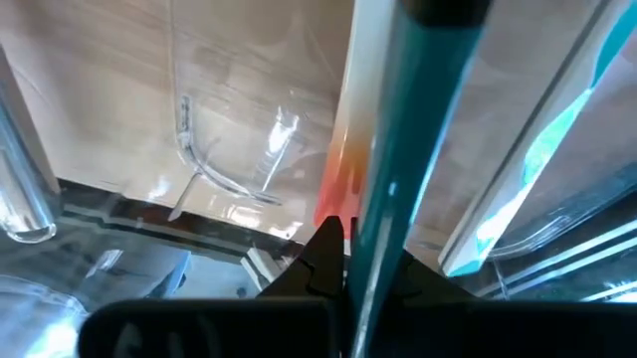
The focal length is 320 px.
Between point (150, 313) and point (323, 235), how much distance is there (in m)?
0.06

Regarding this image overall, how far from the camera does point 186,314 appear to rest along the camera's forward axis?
1.33 inches

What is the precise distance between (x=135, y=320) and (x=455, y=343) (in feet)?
0.12

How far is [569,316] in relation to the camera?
3.4 cm

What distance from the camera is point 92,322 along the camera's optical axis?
34 mm

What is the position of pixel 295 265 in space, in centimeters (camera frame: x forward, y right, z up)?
(7.1, -0.5, -1.9)

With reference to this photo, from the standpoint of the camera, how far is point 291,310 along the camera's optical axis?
0.04m

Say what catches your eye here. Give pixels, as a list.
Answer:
- teal spatula handle [408,149]

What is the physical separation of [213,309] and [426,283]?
4.5 cm

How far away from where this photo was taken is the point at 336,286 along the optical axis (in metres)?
0.06

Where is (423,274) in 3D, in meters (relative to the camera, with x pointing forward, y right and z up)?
(0.067, 0.022, -0.020)

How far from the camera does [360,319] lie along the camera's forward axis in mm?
66

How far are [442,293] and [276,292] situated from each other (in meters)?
0.03

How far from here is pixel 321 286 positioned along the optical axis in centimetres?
6.2

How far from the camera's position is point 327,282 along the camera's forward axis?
2.51 inches
